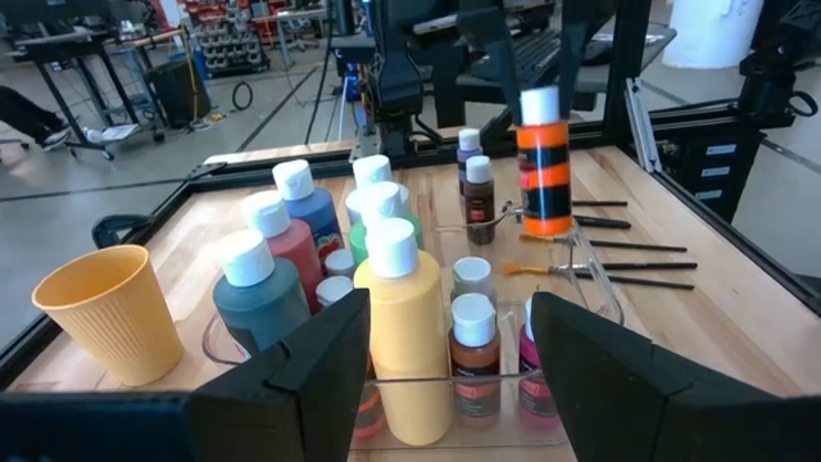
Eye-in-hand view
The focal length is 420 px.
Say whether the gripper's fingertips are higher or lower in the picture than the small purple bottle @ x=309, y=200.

lower

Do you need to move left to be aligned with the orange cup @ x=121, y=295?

yep

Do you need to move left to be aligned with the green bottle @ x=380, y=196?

yep

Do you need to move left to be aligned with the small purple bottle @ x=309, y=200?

yep

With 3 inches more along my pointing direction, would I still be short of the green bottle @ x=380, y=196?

yep

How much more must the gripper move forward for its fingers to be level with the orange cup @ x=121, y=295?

about 0.183 meters

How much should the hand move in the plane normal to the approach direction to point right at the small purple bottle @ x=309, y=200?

left 0.091 meters / down 0.029 meters

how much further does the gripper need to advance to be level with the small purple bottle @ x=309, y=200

about 0.211 meters

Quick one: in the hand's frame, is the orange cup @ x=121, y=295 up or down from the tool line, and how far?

down 0.096 meters

